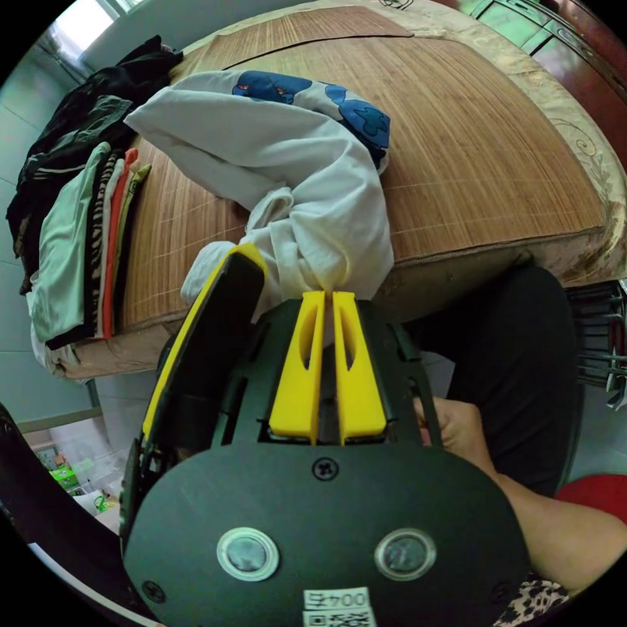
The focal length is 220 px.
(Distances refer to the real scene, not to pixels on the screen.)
Between the spot at 447,162 and the spot at 510,394, the distance is 34cm.
With the spot at 328,462 set to zero depth, the spot at 402,130 sits at 22cm.
The distance from the camera to the spot at 510,394 comes out to 19cm.
The photo places the spot at 516,340 at a depth of 20cm.
The spot at 154,255 lies at roughly 34cm from the camera.
Of the spot at 156,249 and the spot at 447,162, the more distant from the viewpoint is the spot at 156,249.
Measured in 3D, the distance from the spot at 402,130 to the spot at 154,255 is 49cm.
